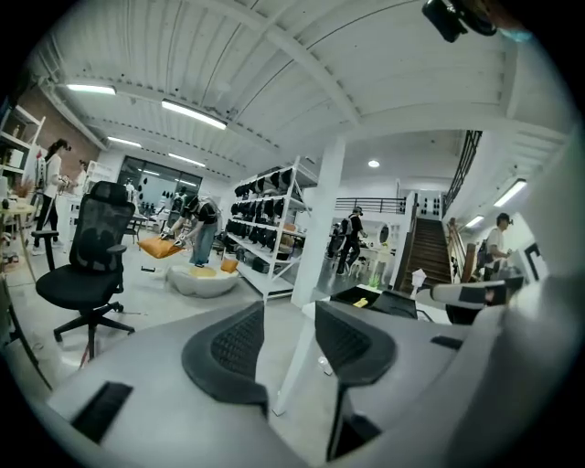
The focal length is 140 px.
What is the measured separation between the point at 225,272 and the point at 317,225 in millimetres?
1462

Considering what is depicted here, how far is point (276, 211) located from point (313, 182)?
0.87 m

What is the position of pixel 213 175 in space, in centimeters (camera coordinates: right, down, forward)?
(-296.8, -229.9, 470.7)

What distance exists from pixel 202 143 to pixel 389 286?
5.97 metres

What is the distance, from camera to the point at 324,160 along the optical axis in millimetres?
1965

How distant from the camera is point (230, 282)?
168.3cm

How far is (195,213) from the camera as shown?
1.70 m

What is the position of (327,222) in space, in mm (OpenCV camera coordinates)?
(537, -179, 1923)

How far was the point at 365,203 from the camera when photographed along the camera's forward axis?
7.08 m

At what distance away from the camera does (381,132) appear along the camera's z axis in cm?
147.4

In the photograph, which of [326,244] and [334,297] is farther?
[326,244]

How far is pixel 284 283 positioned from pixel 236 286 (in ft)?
2.57

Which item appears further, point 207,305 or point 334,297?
point 207,305

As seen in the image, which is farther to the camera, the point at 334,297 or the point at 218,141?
the point at 218,141

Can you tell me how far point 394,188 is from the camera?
6171 millimetres

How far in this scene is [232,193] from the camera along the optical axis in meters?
5.10

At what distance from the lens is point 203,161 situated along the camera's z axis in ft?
13.12

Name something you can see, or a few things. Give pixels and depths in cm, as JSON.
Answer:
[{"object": "box", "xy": [395, 303], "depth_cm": 39.0}]
